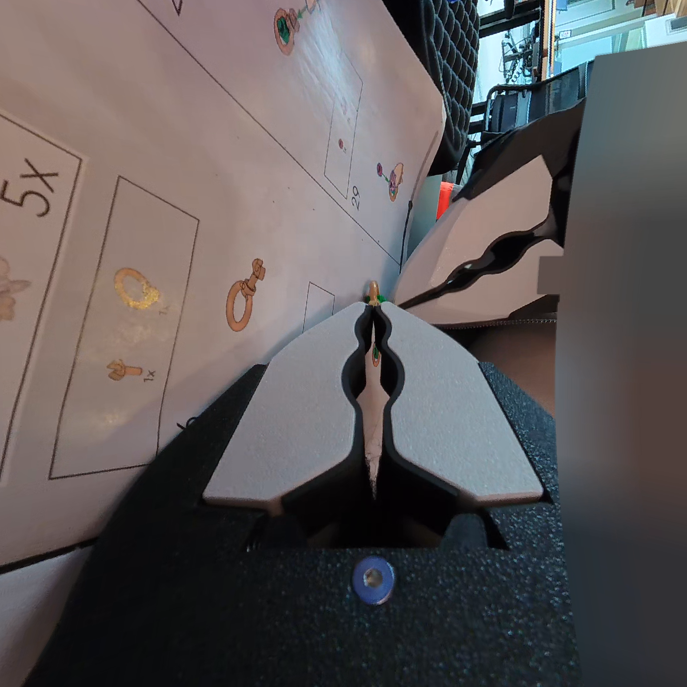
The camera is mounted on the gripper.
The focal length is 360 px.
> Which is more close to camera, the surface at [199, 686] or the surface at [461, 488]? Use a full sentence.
Comparing how far the surface at [199, 686] and the surface at [461, 488] are from the camera, the nearer is the surface at [199, 686].
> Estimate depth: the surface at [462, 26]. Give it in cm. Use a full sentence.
The image puts the surface at [462, 26] at a depth of 23.1 cm.
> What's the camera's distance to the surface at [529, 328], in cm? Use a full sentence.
The estimated depth of the surface at [529, 328] from the camera is 25.3 cm.
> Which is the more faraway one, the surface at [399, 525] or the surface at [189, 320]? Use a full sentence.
From the camera's viewpoint, the farther of the surface at [399, 525] and the surface at [189, 320] is the surface at [399, 525].
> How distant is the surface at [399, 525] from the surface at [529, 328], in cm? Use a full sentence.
Going straight from the surface at [529, 328] to the surface at [399, 525] covers 17.2 cm.
